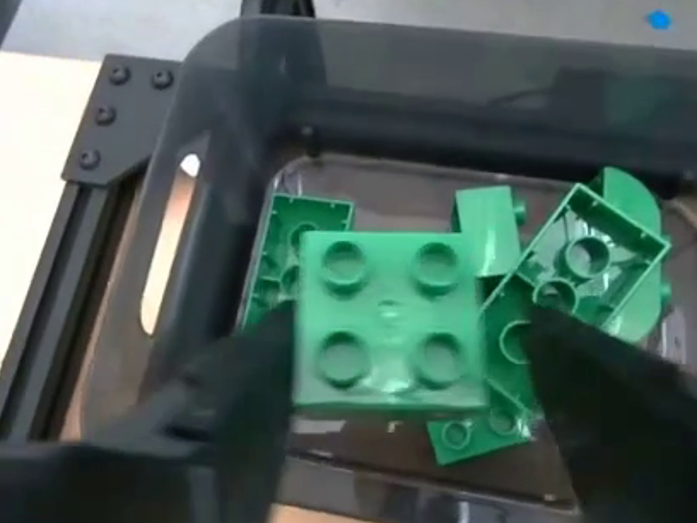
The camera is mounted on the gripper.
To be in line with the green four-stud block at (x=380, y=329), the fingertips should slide 0.2 inches to the left.
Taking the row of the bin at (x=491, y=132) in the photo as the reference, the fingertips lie below it.
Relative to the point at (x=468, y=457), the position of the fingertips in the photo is higher.
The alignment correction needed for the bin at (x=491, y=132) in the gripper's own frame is 1.5 inches to the right and 0.9 inches up.
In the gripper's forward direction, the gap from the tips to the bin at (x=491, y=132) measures 4.2 inches.
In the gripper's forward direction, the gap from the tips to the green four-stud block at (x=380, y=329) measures 0.3 inches.
